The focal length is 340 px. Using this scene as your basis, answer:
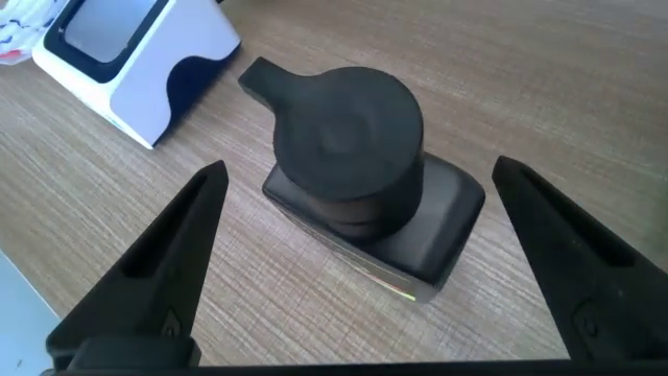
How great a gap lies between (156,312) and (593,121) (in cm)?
24.2

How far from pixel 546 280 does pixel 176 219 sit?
10.1 centimetres

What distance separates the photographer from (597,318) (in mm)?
73

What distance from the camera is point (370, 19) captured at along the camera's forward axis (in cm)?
26.8

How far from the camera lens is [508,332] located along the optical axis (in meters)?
0.169

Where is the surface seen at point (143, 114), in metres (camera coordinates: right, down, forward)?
(-0.129, -0.049, 0.230)

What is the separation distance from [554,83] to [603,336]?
196 mm

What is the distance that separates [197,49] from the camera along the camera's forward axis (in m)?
0.240

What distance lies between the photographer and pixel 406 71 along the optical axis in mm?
242

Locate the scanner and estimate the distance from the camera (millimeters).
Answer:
[125,52], 213 millimeters

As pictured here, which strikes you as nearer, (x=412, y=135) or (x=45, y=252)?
(x=412, y=135)

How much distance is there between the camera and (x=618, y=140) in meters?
0.196

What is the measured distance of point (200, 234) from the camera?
0.319ft

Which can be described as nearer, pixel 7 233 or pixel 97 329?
pixel 97 329

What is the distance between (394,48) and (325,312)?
0.623ft

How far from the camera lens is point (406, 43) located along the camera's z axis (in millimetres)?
252

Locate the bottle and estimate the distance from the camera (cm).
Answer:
(355,136), 7.6 cm

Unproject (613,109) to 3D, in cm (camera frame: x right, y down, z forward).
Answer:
(16.8, -4.6, 20.4)

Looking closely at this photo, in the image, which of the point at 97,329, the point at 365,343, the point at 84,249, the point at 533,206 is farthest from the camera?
the point at 84,249
